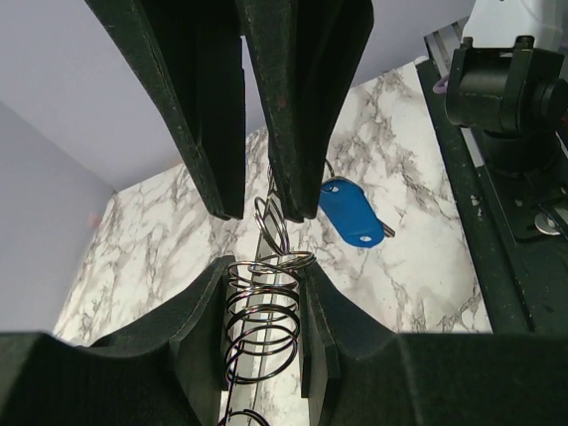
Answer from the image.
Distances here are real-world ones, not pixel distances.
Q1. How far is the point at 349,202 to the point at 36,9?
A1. Close to 684 millimetres.

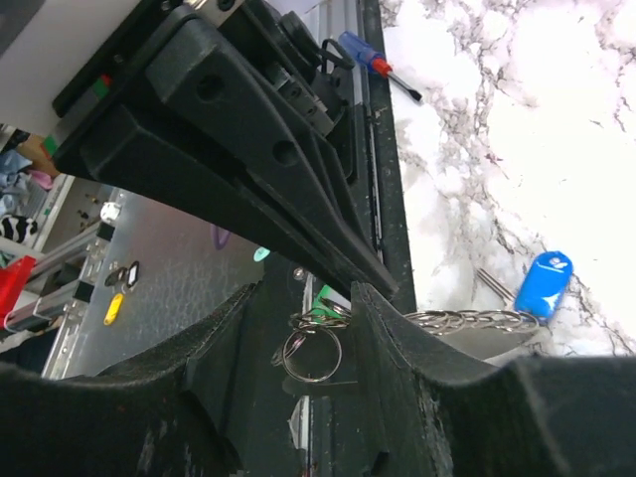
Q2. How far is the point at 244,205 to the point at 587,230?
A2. Close to 215 millimetres.

